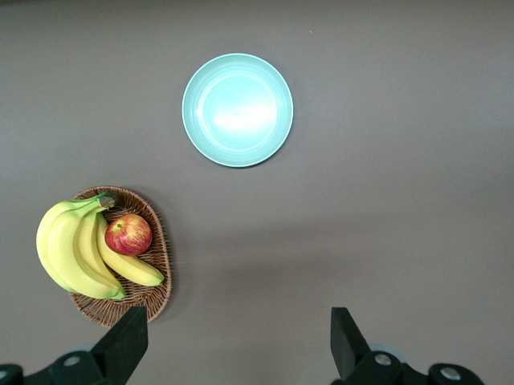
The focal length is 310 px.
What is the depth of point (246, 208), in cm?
59.2
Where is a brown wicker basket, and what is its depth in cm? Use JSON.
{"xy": [104, 312], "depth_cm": 60.0}
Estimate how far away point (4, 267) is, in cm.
62.1
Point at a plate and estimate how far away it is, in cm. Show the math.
Position in the image: (238, 100)
Endpoints: (237, 53), (237, 167)
Apparent size = 167 - 53 = 114 px
Actual size ≈ 20.0 cm
Distance = focal length · actual size / apparent size = 310 · 20.0 / 114 = 54.4 cm
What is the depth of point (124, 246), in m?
0.531
